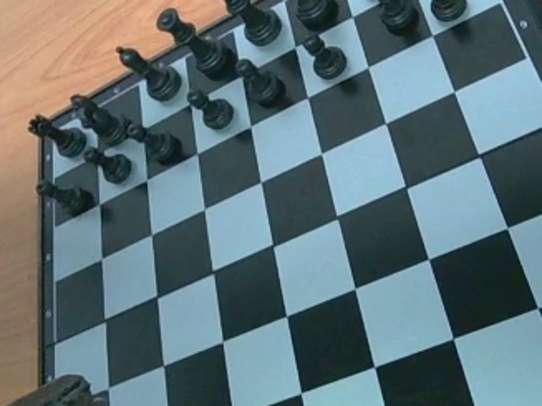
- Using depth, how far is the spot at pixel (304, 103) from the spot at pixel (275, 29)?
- 48 mm
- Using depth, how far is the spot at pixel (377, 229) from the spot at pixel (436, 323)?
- 46 mm
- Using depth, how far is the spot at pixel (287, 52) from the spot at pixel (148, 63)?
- 73 mm
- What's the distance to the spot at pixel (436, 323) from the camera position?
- 230 mm
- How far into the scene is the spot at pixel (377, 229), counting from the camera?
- 257 mm
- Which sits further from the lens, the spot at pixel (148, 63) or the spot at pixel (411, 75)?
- The spot at pixel (148, 63)
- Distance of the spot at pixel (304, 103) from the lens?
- 301 mm
